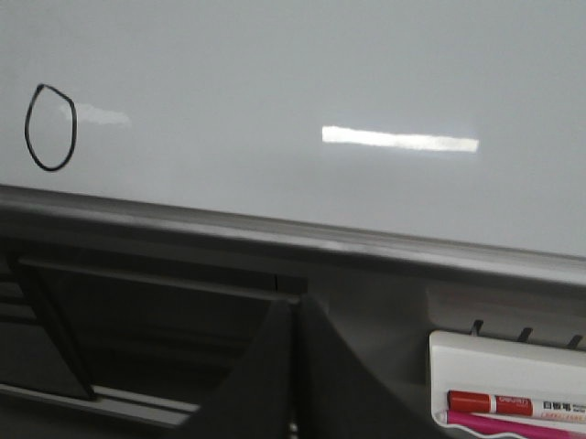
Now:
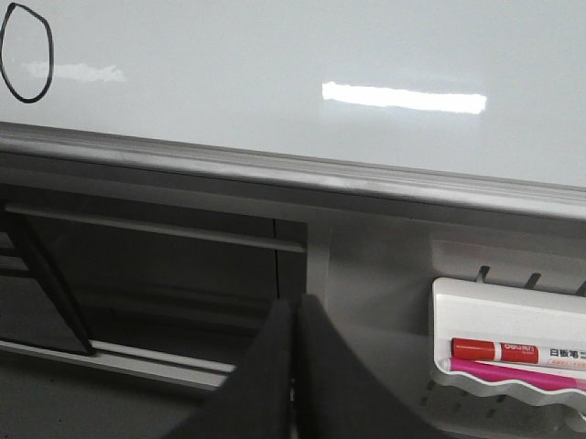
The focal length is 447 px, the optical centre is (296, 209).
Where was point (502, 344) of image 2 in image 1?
[496, 396]
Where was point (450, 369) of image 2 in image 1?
[447, 421]
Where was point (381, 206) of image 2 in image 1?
[377, 267]
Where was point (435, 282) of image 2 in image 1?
[431, 334]
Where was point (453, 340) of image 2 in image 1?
[449, 392]
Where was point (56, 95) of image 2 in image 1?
[77, 164]
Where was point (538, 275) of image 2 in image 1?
[530, 330]
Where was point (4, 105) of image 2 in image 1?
[28, 173]
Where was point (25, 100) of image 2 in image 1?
[48, 169]
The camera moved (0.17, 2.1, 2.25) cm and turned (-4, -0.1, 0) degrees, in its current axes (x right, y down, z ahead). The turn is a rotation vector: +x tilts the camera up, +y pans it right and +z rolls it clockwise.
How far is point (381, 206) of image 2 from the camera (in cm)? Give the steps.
In image 1: (377, 267)
Lens distortion: small
Corrected for the turn = (377, 267) rotated by (4, 0.1, 0) degrees = (377, 236)
Parallax in y = 236 − 206 = 30 px
Pixels from centre = 236 − 209 = 27 px
Depth = (focal length × move down − pixels from centre × move ahead) / parallax = (447 × 2.1 − 27 × 2.25) / 30 = (938.7 − 60.75) / 30 = 877.95 / 30 = 29.3 cm
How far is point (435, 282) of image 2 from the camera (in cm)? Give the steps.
In image 1: (431, 334)
Lens distortion: small
Corrected for the turn = (431, 334) rotated by (4, 0.1, 0) degrees = (430, 301)
Parallax in y = 301 − 282 = 19 px
Pixels from centre = 301 − 209 = 92 px
Depth = (focal length × move down − pixels from centre × move ahead) / parallax = (447 × 2.1 − 92 × 2.25) / 19 = (938.7 − 207) / 19 = 731.7 / 19 = 38.5 cm
